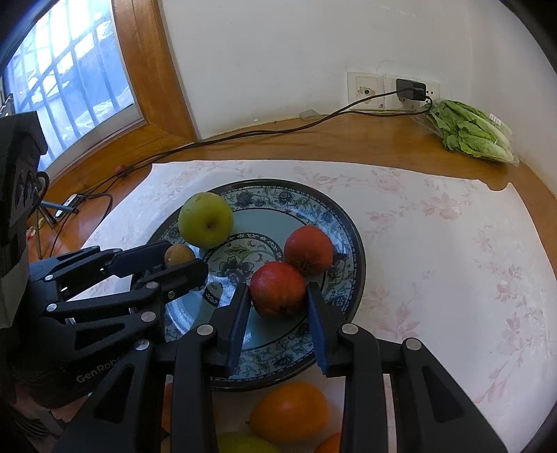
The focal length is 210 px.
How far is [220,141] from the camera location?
1.220ft

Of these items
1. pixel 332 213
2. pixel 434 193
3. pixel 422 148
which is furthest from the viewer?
pixel 422 148

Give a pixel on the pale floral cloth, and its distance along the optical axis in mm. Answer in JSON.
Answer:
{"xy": [435, 244], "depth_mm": 143}

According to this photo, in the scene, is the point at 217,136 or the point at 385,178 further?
the point at 217,136

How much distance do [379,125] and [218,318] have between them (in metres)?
0.400

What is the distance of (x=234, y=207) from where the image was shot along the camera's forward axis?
0.644 feet

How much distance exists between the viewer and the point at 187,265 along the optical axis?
126mm

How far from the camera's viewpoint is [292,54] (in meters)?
0.302

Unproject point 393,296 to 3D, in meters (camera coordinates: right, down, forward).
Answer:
(0.075, 0.040, 0.124)

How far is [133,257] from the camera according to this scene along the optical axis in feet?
0.428

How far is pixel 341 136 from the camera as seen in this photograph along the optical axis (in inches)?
12.17

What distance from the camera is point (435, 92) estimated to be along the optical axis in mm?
338

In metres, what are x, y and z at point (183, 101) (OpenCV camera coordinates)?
(-0.190, -0.264, 0.331)

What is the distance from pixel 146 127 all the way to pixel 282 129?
285 millimetres

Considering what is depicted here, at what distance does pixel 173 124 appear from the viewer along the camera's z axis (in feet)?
1.167

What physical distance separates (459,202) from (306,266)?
0.185 metres

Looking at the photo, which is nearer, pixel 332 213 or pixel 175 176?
pixel 332 213

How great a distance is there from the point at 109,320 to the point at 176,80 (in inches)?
16.70

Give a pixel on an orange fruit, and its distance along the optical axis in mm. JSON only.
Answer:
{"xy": [290, 411], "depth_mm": 69}
